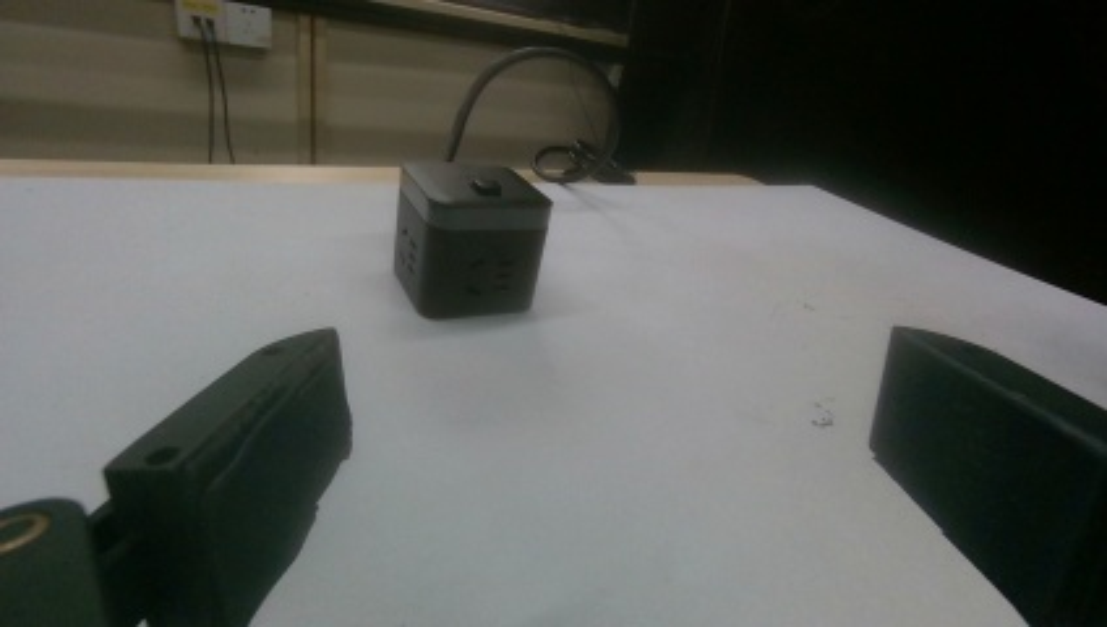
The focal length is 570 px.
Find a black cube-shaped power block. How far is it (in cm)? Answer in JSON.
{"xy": [471, 212], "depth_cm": 24.2}
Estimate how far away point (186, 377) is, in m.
0.197
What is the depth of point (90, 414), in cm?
17.5
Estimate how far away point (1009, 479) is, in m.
0.067
